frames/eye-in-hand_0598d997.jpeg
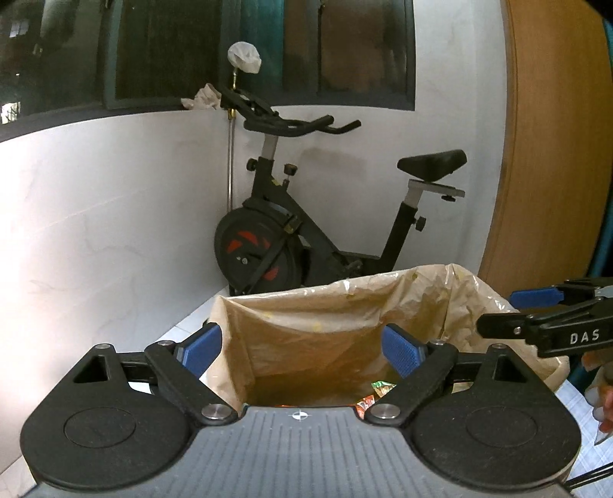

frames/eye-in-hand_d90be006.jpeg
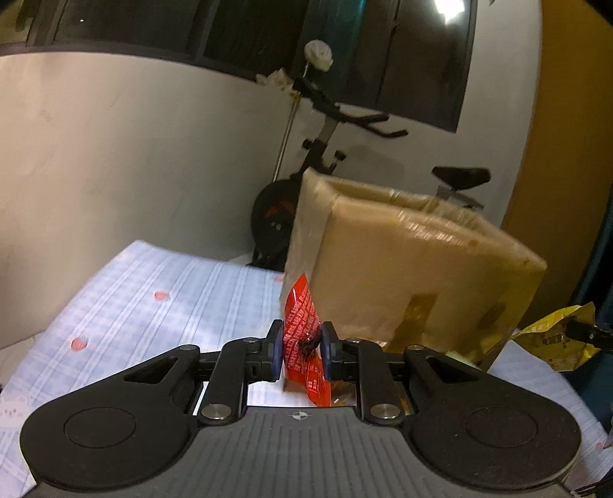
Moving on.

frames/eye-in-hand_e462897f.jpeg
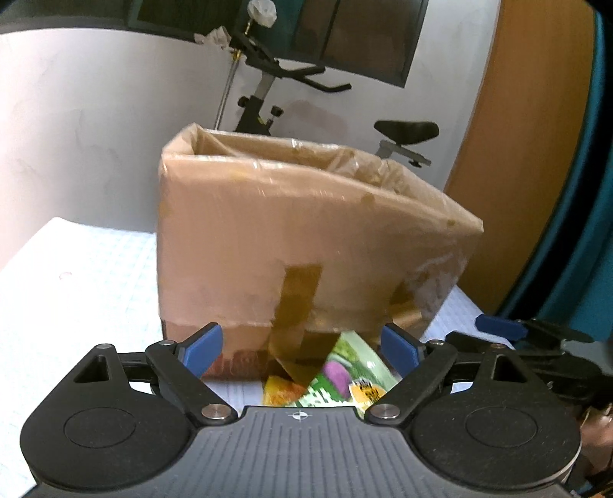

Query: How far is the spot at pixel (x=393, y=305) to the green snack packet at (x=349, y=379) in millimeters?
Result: 97 millimetres.
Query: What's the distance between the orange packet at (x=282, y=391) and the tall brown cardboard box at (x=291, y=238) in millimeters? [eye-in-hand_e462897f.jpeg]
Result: 165 millimetres.
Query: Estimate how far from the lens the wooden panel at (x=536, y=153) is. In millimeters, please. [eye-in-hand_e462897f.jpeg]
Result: 496 millimetres.
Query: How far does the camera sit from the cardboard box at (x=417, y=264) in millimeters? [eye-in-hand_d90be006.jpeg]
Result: 236 millimetres.
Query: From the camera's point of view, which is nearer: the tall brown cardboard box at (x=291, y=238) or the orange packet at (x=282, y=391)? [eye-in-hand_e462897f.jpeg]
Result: The tall brown cardboard box.
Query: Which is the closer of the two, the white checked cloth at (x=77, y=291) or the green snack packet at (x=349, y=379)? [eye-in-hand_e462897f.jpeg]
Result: The green snack packet.
